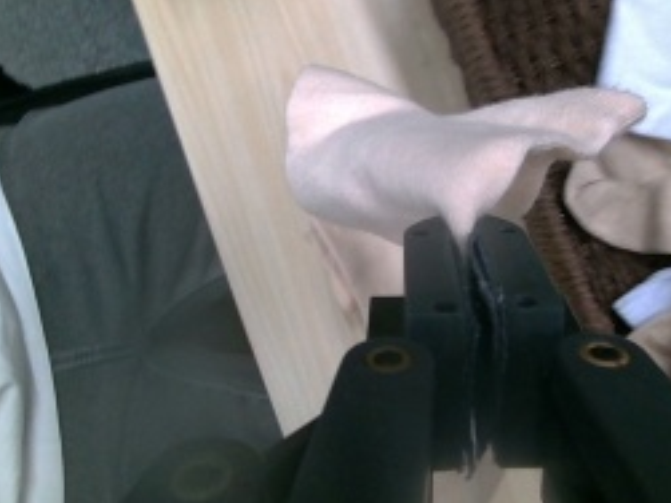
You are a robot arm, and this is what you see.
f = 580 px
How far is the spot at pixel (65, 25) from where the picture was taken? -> The depth is 112.3cm.
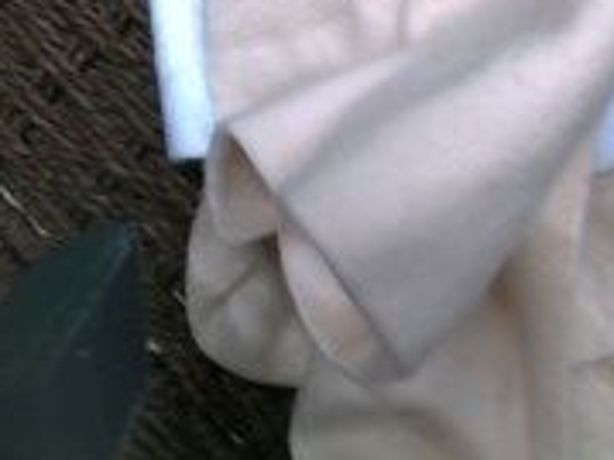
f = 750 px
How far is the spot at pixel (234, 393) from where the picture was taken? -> The depth is 18.6cm.
